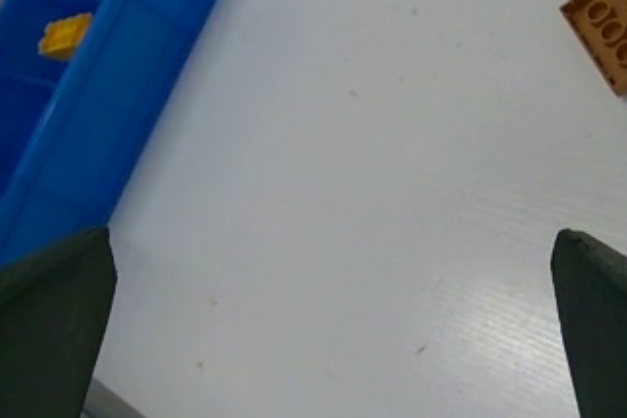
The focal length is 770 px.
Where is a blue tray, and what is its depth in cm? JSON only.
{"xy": [36, 144], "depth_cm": 54.7}
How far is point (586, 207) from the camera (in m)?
0.364
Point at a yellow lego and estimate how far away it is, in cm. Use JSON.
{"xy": [61, 38], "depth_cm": 67.6}
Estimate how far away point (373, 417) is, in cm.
38.6
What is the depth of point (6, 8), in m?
0.697
